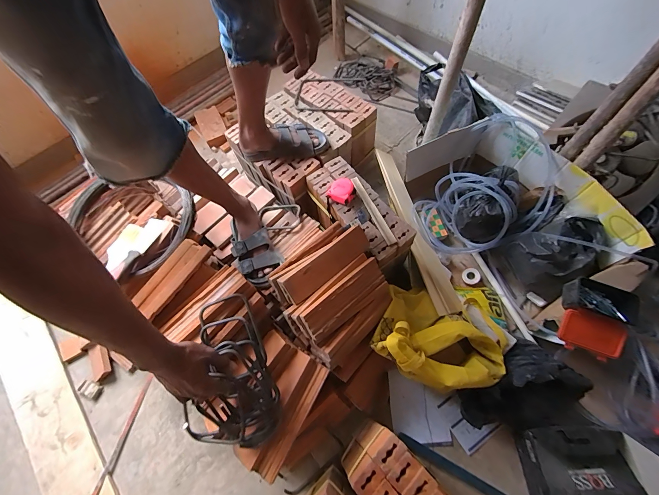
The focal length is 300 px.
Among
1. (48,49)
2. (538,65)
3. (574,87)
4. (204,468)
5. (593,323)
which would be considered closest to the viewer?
(48,49)

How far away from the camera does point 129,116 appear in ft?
1.466

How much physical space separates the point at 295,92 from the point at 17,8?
835 millimetres

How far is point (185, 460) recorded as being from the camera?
2.603ft

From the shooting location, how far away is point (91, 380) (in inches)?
35.18

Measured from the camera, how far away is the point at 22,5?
1.065ft

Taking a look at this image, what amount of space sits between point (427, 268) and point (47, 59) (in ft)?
2.817

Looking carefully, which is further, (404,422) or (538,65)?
(538,65)

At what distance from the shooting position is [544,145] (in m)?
0.871

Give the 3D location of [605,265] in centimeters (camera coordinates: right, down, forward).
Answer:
(73.1, 4.8, 80.3)

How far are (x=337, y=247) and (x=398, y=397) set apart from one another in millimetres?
457

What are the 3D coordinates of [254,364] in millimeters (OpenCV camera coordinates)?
(-147, 229, 593)

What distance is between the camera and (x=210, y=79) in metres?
1.372

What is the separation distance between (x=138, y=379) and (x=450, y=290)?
0.960 metres

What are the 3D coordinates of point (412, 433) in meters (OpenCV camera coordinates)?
(0.217, 0.484, 0.787)

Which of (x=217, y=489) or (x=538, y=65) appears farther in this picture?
(x=538, y=65)

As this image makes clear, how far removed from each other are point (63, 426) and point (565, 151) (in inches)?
64.41

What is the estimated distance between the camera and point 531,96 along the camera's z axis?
1.183 metres

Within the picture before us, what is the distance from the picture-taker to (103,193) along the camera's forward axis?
76.6 centimetres

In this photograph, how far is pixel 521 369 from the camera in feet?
2.540

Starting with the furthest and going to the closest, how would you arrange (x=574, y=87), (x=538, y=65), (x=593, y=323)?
(x=538, y=65)
(x=574, y=87)
(x=593, y=323)

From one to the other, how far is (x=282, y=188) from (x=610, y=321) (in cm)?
91.9

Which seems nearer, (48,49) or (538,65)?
(48,49)
